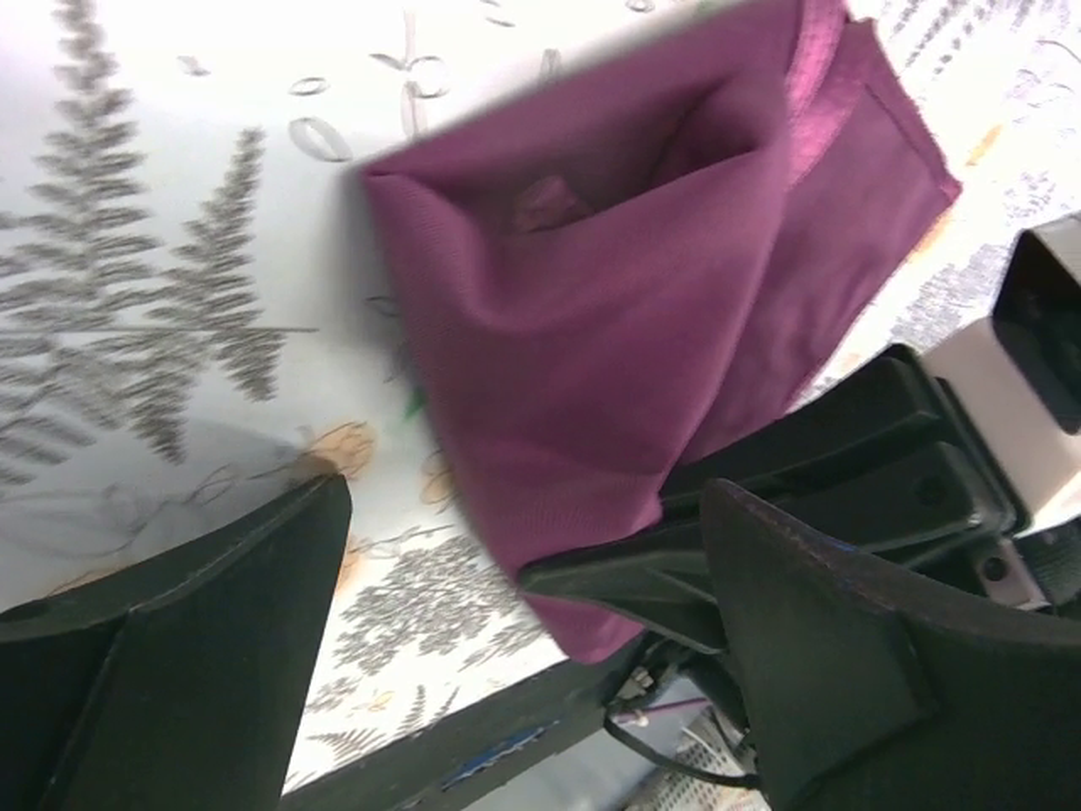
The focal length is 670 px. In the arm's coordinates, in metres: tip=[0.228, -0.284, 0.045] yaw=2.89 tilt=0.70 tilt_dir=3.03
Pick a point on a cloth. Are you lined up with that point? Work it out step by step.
Cloth: at (632, 257)
Going straight down, the gripper lands at: (491, 462)
Gap right in the picture: about 0.024 m
Gap up in the picture: about 0.053 m
Picture right, in the arm's axes = (cos(yaw), sin(yaw)) = (cos(2.89), sin(2.89)) = (-0.969, 0.249)
Picture up, in the arm's axes = (-sin(yaw), cos(yaw)) = (-0.249, -0.969)
Move = gap right * picture right + gap up * picture up = 0.024 * (-0.969, 0.249) + 0.053 * (-0.249, -0.969) = (-0.036, -0.045) m
Goal = tip + move = (0.228, -0.284) + (-0.036, -0.045) = (0.192, -0.329) m
Length of the move = sqrt((-0.036)^2 + (-0.045)^2) = 0.058 m
Lined up (within 0.02 m)? 0.058 >= 0.02, so no
